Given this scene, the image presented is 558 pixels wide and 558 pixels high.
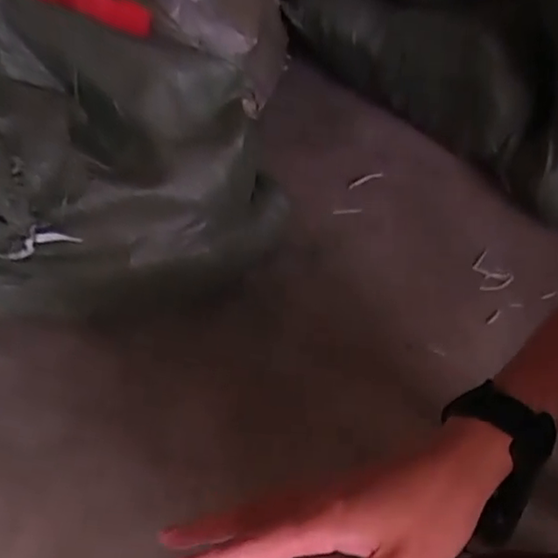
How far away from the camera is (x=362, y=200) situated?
157.7 cm

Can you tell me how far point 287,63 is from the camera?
2.02m

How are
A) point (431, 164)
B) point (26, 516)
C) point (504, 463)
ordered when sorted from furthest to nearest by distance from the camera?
1. point (431, 164)
2. point (26, 516)
3. point (504, 463)

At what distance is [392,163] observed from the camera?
167.8 centimetres

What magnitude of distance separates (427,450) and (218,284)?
484 millimetres

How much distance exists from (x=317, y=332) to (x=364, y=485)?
11.89 inches

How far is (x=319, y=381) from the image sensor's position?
3.640ft

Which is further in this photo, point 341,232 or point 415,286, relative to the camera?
point 341,232

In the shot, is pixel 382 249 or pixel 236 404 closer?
pixel 236 404

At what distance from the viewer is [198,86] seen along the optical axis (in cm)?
114.0

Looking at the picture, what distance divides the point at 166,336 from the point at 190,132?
14.79 inches

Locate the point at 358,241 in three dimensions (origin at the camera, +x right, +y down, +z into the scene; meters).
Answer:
(0.195, -0.081, 1.402)

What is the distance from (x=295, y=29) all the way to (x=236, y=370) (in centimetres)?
136.1

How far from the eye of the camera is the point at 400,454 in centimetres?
104.1

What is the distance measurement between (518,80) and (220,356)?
0.86 m

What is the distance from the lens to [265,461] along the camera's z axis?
1.06 m

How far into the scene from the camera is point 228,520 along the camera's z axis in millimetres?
1011

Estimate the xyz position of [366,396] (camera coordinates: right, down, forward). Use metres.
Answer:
(0.168, 0.219, 1.096)

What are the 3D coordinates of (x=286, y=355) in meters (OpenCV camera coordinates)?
(0.023, 0.145, 1.127)

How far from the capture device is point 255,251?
1250mm

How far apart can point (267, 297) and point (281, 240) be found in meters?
0.15

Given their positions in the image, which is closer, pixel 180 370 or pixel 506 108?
pixel 180 370

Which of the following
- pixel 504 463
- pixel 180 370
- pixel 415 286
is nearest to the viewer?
pixel 504 463
